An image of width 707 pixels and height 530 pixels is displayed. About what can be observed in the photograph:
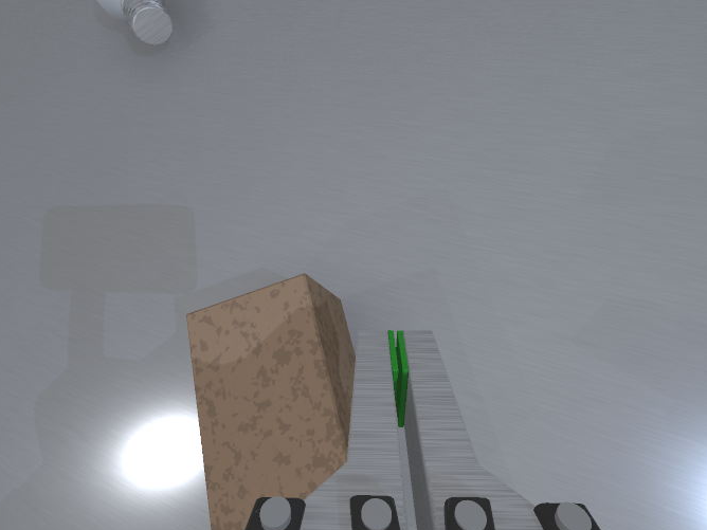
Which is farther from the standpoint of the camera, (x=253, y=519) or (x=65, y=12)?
(x=65, y=12)

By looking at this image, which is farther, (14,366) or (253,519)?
(14,366)

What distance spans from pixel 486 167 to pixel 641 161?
0.068m

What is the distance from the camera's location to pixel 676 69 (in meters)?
0.193

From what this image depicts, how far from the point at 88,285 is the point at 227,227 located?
0.097 m

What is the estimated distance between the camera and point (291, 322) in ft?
0.485

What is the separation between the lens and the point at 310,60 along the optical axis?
25.1 centimetres

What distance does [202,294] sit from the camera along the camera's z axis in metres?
0.222

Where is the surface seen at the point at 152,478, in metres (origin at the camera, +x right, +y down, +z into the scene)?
(-0.100, 0.107, 0.199)

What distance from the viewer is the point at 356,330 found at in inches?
7.67

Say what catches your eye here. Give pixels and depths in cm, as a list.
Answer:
- box (270, 397): 14.2 cm
- bulb (134, 3): 25.2 cm

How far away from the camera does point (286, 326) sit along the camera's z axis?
14.8 centimetres

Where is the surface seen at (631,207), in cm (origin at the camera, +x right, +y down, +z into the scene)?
(12.5, -2.6, 18.0)

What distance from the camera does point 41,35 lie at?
1.088 feet

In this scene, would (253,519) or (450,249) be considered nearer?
(253,519)

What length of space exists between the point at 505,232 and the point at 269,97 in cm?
16.6

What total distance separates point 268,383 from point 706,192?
0.201 m

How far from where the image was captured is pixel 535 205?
0.191 m
